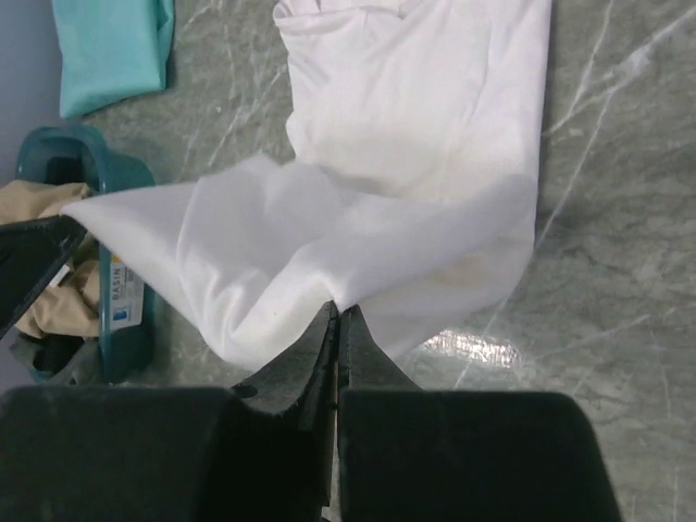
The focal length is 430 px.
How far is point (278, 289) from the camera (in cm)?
16.5
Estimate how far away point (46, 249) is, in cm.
23.5
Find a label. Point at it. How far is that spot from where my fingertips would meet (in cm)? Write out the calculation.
Where the fingertips would meet: at (341, 312), depth ~ 14.9 cm
Label: at (126, 285), depth ~ 53.3 cm
Forward = object depth - fingertip depth = 53.3 - 14.9 = 38.4 cm
Right of the fingertips ~ -28.3 cm
Down from the fingertips ~ 1.5 cm
Distance = sqrt(forward**2 + right**2 + down**2) = sqrt(38.4**2 + (-28.3)**2 + 1.5**2) = 47.7 cm
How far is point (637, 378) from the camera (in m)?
0.288
